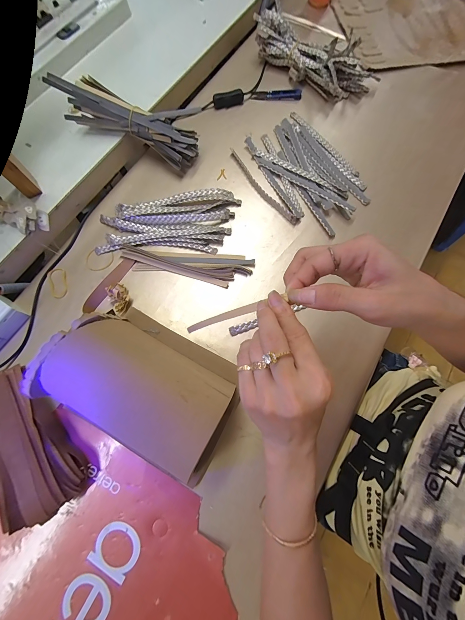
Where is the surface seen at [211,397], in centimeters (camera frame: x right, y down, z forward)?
(-2.3, 9.5, 27.2)

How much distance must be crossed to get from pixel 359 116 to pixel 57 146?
1.866 ft

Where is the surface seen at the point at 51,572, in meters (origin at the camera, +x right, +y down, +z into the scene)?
(-0.219, 0.317, 0.301)

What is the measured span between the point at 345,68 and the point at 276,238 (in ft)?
1.237

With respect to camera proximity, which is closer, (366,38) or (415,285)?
(415,285)

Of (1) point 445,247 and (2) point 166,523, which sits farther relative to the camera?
(1) point 445,247

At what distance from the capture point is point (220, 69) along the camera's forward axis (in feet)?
1.774

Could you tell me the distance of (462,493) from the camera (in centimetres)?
17.7

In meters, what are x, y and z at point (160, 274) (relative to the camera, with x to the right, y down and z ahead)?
(-0.117, -0.058, 0.409)

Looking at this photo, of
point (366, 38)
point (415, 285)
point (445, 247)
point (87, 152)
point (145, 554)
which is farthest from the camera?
point (445, 247)

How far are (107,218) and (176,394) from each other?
33.7 centimetres

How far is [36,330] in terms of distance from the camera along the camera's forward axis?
0.381 m

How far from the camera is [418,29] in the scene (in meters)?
0.550

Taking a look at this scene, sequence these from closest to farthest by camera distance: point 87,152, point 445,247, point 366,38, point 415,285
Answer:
point 415,285 < point 87,152 < point 366,38 < point 445,247

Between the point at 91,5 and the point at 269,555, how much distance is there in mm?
967

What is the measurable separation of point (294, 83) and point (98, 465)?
2.469 feet

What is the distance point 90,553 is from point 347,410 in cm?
37.4

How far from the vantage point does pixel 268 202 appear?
0.438 meters

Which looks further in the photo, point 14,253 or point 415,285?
point 14,253

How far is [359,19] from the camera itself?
1.836 feet

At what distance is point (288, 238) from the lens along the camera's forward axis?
1.373ft

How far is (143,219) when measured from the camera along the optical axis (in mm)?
422

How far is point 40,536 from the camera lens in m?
0.309
